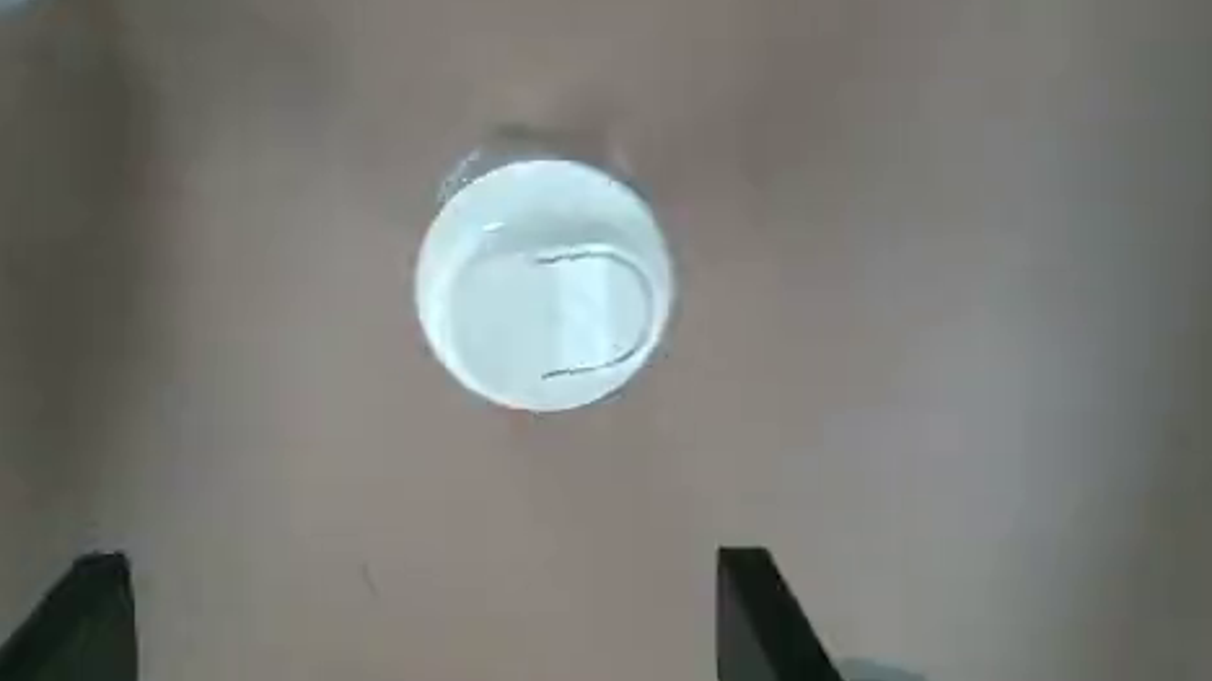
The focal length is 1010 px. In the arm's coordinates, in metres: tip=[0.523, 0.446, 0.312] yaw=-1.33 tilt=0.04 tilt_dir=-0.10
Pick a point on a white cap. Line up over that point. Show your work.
White cap: at (542, 286)
Spot straight below the gripper: (465, 274)
Offset right in the image: about 0.020 m
Offset up in the image: about 0.035 m
Image right, in the arm's axes = (cos(yaw), sin(yaw)) = (cos(-1.33), sin(-1.33)) = (0.238, -0.971)
Image up, in the arm's axes = (-sin(yaw), cos(yaw)) = (0.971, 0.238)
Move = offset right * image right + offset up * image up = 0.020 * (0.238, -0.971) + 0.035 * (0.971, 0.238) = (0.039, -0.011) m
Goal = tip + move = (0.523, 0.446) + (0.039, -0.011) = (0.562, 0.435) m
Length of the move = sqrt(0.039^2 + (-0.011)^2) = 0.041 m
Lined up before the move (within 0.02 m)? 0.041 >= 0.02, so no
